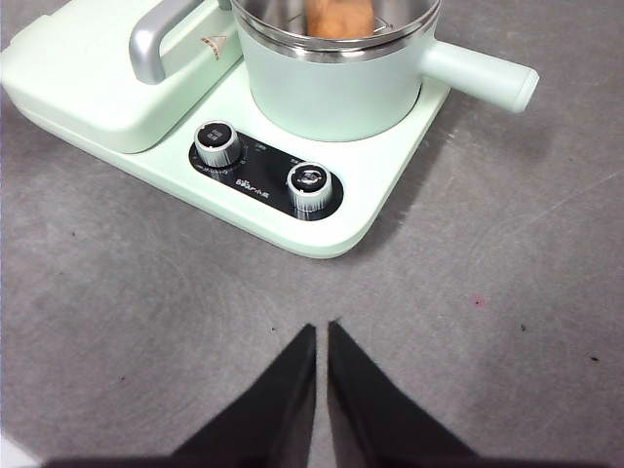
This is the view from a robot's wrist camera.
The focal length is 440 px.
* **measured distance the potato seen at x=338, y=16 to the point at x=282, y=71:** 5.9 cm.
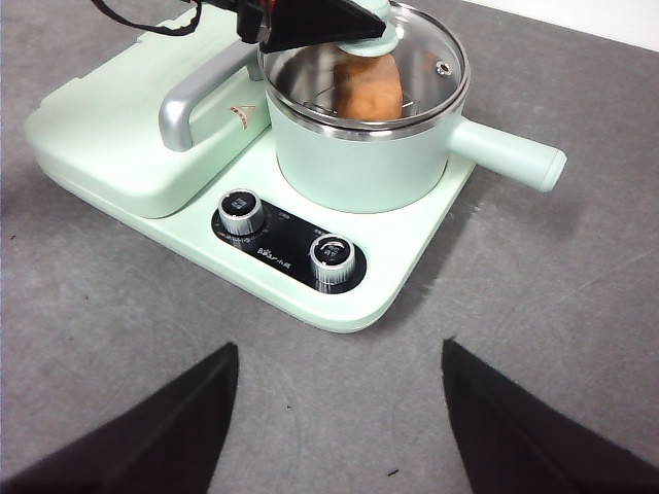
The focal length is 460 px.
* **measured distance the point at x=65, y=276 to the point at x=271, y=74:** 25.3 cm.
